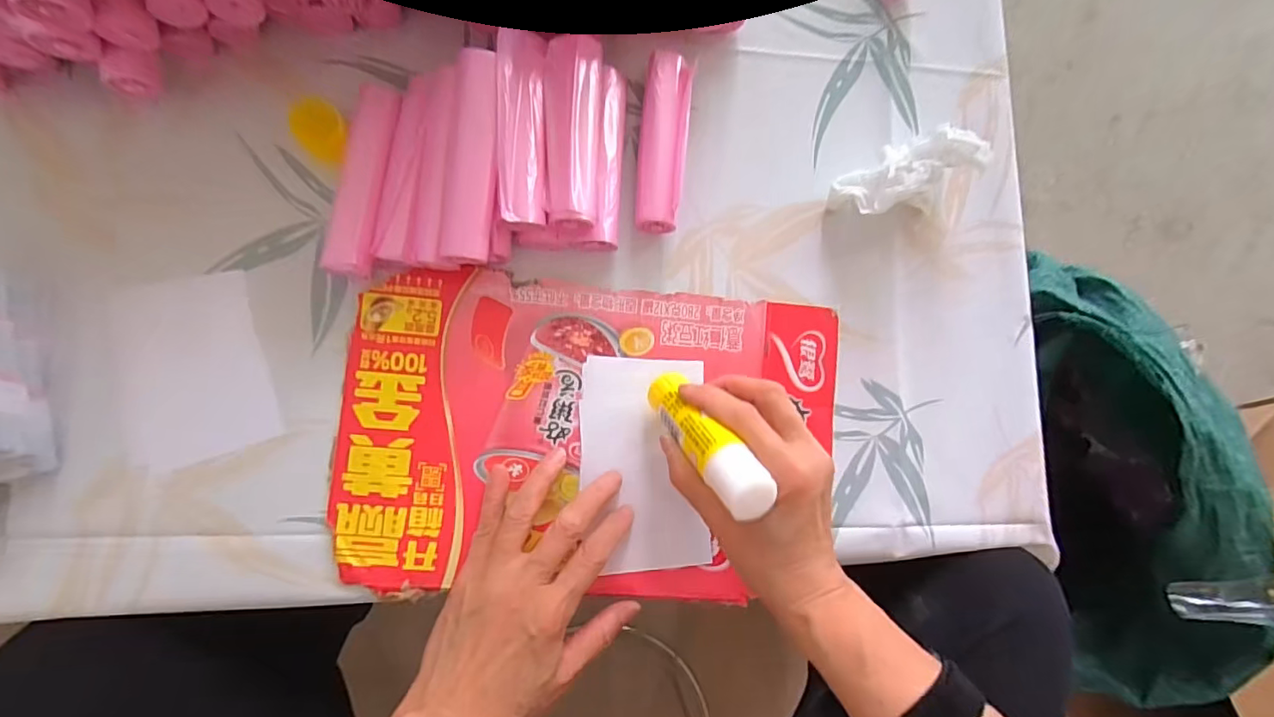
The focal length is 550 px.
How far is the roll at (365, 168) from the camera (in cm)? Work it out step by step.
Edges: (386, 86), (344, 274)
Real size ≈ 12.2 cm
Size in pixels = √((386 − 344)² + (274 − 86)²) = 193 px
Depth = focal length × real size ÷ size in pixels = 550 × 12.2 ÷ 193 = 34.8 cm
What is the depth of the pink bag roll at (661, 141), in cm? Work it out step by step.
Edges: (674, 52), (654, 233)
Real size ≈ 12.6 cm
Size in pixels = √((674 − 654)² + (233 − 52)²) = 182 px
Depth = focal length × real size ÷ size in pixels = 550 × 12.6 ÷ 182 = 38.1 cm
